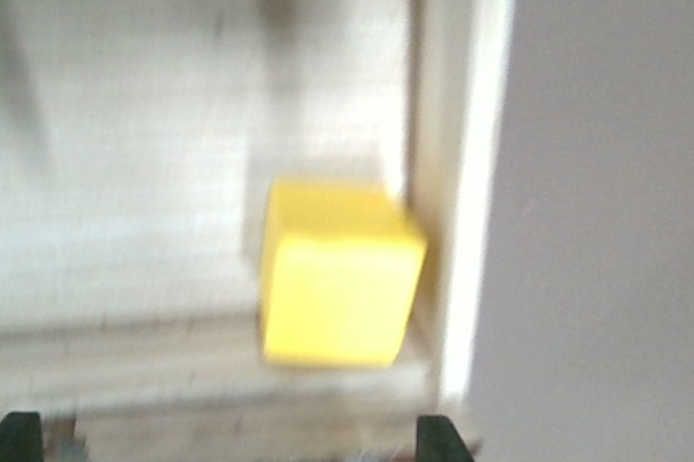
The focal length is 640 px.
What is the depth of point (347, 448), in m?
0.237
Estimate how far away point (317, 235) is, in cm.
23.6
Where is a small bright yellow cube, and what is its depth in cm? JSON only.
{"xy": [342, 259], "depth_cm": 23.6}
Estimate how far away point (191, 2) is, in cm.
25.2
